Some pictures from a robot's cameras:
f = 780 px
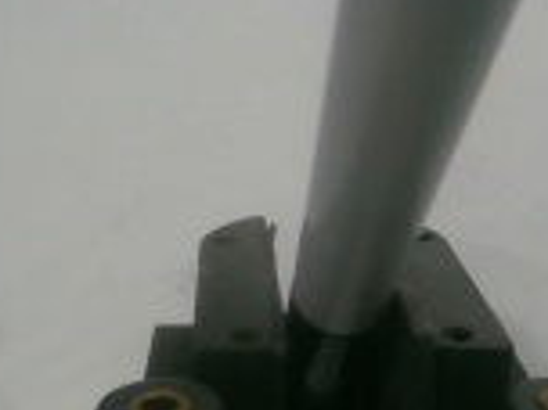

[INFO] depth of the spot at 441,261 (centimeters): 9.7
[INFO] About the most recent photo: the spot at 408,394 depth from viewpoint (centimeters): 8.2
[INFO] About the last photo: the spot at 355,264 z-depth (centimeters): 8.0
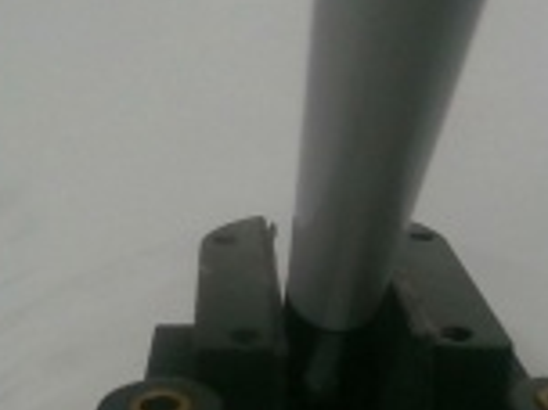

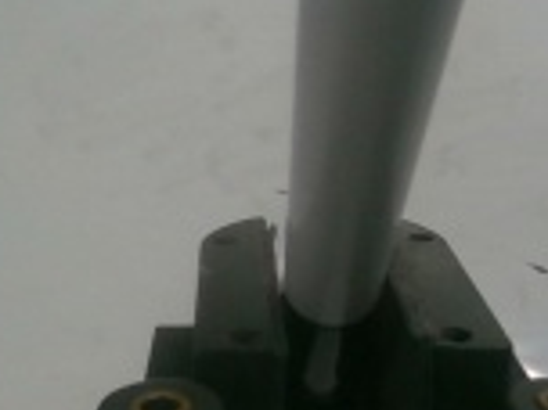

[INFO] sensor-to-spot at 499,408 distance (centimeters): 7.6
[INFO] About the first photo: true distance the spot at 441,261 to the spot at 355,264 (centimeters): 2.0
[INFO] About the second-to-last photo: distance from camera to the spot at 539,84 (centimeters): 19.5
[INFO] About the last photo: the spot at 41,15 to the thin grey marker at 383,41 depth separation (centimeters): 19.2
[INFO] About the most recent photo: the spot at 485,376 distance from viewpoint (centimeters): 7.6
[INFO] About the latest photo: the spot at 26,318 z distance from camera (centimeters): 19.5
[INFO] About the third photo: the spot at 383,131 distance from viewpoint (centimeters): 6.6
